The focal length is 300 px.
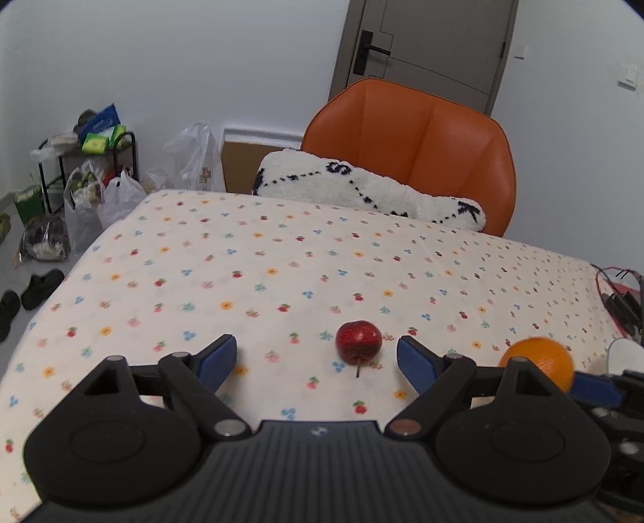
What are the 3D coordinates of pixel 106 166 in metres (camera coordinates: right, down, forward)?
(-1.083, -0.524, 1.181)

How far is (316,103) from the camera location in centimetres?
131.3

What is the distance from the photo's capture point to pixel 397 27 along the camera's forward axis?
1.051m

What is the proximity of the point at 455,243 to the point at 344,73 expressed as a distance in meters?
1.268

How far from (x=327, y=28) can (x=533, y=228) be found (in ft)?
4.259

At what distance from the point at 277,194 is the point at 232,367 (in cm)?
46.9

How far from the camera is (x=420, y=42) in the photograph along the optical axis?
1096mm

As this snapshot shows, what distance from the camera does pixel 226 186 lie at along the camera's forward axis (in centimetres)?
142.5

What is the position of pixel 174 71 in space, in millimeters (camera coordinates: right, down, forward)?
(-715, -983, 1127)

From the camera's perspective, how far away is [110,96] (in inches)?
44.36

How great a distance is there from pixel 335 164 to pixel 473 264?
1.241 ft

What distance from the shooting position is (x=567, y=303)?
26.8cm

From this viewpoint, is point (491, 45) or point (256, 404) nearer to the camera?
point (256, 404)

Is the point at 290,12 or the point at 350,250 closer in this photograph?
the point at 350,250

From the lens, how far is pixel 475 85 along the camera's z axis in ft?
4.004

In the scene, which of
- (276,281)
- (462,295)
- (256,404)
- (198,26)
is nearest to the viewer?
(256,404)

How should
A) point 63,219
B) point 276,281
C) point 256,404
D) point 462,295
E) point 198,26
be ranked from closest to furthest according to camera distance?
point 256,404 < point 276,281 < point 462,295 < point 198,26 < point 63,219

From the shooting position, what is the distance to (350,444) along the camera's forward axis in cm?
5.2

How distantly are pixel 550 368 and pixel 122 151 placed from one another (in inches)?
68.03

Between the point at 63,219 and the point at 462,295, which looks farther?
the point at 63,219

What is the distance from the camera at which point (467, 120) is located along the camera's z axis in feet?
1.840

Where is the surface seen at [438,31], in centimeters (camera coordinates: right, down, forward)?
(60.1, -118.5, 105.1)

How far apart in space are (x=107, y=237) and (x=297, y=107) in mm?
1349
